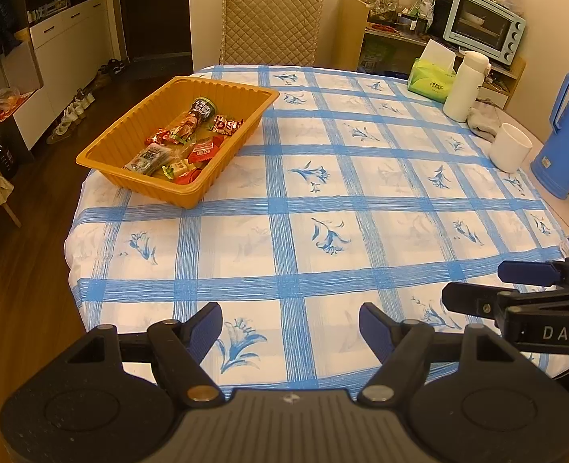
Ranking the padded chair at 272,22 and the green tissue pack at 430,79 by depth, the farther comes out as the padded chair.
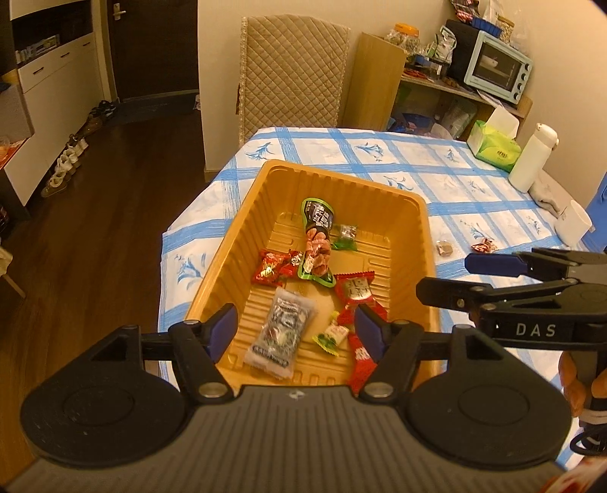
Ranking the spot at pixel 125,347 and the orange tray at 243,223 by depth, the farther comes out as the orange tray at 243,223.
